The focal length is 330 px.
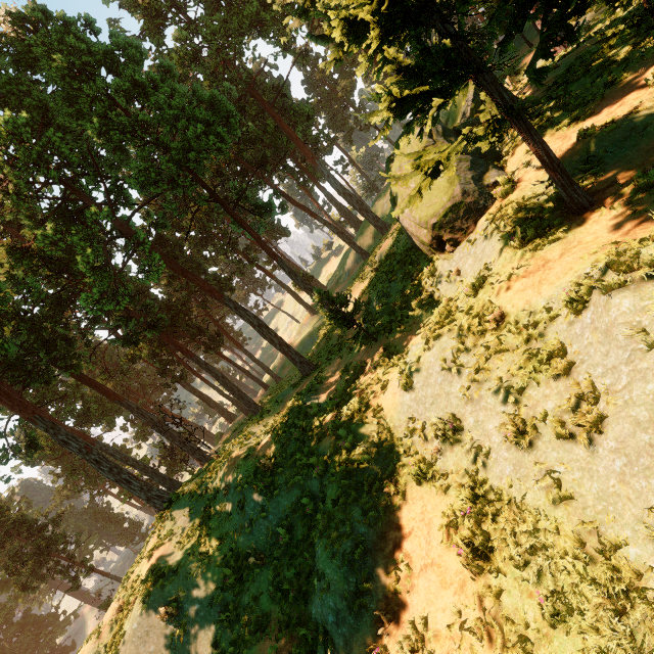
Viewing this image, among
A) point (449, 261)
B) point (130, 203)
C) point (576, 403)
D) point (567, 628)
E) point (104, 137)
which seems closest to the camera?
point (567, 628)

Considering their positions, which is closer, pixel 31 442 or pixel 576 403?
pixel 576 403

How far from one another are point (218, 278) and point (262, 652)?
113 ft

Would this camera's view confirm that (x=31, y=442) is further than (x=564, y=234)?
Yes

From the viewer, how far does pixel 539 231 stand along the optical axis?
25.3ft

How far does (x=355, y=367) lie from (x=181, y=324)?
2949 centimetres

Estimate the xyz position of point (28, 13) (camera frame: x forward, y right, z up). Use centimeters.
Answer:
(1500, -1371, 1437)

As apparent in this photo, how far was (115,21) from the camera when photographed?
98.8 ft

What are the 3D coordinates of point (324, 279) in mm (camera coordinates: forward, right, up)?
(79000, -617, 11480)

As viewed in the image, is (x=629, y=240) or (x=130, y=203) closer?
(x=629, y=240)

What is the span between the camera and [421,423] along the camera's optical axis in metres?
8.49

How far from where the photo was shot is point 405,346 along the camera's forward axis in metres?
12.1

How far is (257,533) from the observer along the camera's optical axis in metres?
12.3

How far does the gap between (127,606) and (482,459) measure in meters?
16.1

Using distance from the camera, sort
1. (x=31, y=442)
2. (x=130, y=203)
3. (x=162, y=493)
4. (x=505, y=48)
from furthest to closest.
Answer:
(x=31, y=442) → (x=130, y=203) → (x=162, y=493) → (x=505, y=48)

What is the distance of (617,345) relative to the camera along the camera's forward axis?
4.43m

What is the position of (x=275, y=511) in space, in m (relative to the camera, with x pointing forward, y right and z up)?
(12.19, -1.92, -6.87)

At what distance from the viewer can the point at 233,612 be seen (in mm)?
11000

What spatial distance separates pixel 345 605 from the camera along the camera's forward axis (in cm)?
719

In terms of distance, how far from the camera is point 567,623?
4117 mm

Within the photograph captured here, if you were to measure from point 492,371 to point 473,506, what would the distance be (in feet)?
8.48

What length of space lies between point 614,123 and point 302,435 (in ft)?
42.9

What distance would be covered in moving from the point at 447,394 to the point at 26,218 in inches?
904
